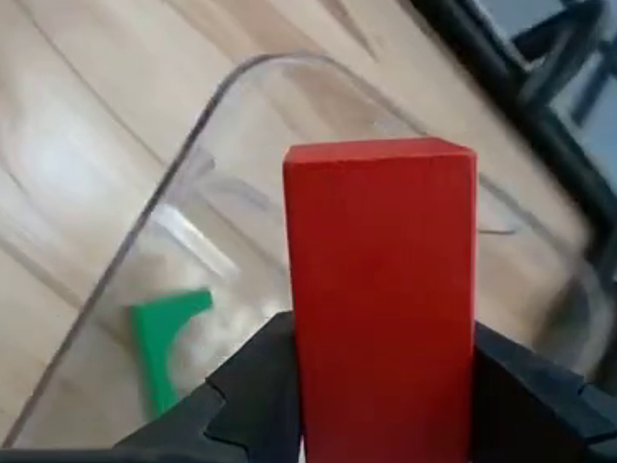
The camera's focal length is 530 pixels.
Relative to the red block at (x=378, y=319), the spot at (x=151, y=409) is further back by 14.6 cm.
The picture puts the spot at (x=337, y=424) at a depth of 8.9 cm.
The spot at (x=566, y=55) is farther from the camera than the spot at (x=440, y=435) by 22.9 cm.
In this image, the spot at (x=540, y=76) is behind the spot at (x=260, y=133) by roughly 5.5 cm.
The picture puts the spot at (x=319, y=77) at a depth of 28.5 cm.
